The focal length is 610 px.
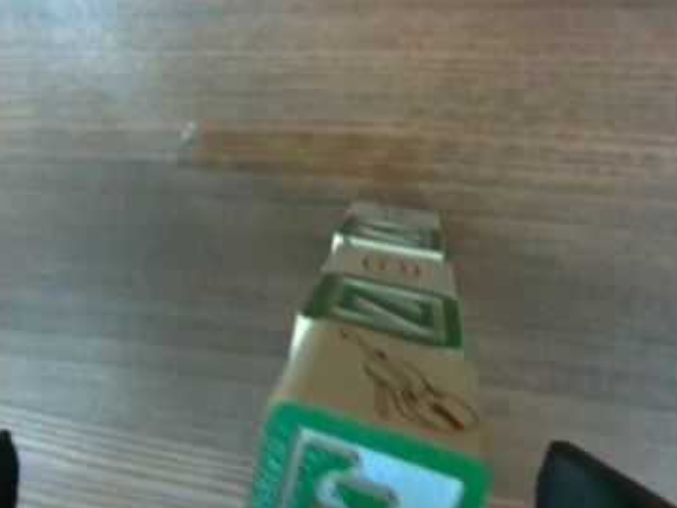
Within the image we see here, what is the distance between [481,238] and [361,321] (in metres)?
0.121

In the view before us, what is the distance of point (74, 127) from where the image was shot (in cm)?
23.5

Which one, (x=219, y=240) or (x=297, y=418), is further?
(x=219, y=240)

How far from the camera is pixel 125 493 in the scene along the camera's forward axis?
0.913 ft

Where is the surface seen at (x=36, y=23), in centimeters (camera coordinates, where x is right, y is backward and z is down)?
(-11.8, -22.7, -9.0)

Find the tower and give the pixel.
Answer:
(381, 352)

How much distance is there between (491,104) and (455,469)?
0.517ft

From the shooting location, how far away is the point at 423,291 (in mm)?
139

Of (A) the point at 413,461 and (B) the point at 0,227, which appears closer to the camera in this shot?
(A) the point at 413,461

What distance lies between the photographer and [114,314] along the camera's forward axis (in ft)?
0.835

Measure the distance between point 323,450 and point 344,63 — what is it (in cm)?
16.3

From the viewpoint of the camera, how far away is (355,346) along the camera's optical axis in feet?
0.335

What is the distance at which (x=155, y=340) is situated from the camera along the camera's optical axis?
0.836 feet

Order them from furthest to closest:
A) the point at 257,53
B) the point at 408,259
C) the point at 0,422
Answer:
the point at 0,422, the point at 257,53, the point at 408,259

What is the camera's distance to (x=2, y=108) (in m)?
0.237

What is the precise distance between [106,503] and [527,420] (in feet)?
0.636

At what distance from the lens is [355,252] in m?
0.161

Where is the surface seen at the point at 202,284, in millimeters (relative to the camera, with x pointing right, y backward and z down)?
(-56, -245, 12)

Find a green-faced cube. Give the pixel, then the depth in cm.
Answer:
(361, 503), 8.4 cm
